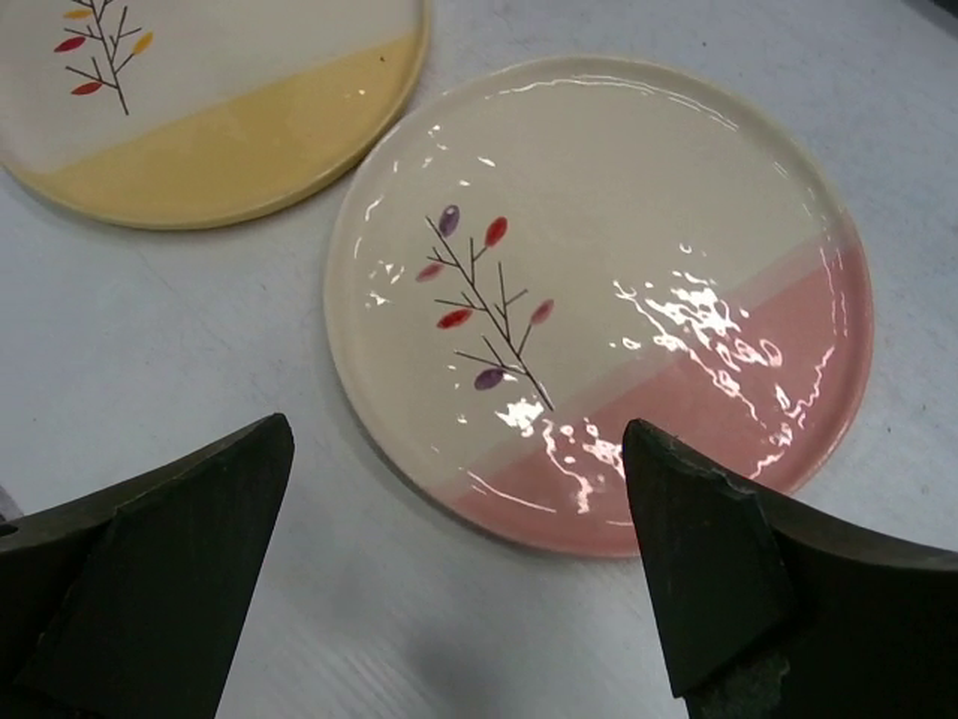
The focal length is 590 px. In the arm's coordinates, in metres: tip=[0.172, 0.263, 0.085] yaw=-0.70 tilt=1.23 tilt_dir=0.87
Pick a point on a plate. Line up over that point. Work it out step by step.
Plate: at (584, 246)
Spot straight below the gripper: (465, 476)
Offset right in the picture ≈ 0.049 m
Offset up in the picture ≈ 0.095 m
Picture right, in the arm's axes = (cos(yaw), sin(yaw)) = (cos(-0.70), sin(-0.70)) = (0.765, -0.644)
Picture up, in the arm's axes = (-sin(yaw), cos(yaw)) = (0.644, 0.765)
Move = offset right × picture right + offset up × picture up = 0.049 × (0.765, -0.644) + 0.095 × (0.644, 0.765) = (0.099, 0.041) m
Goal = tip + move = (0.172, 0.263) + (0.099, 0.041) = (0.271, 0.304) m
Length of the move = √(0.099² + 0.041²) = 0.107 m
Lined up already (within 0.02 m)? 0.107 ≥ 0.02, so no
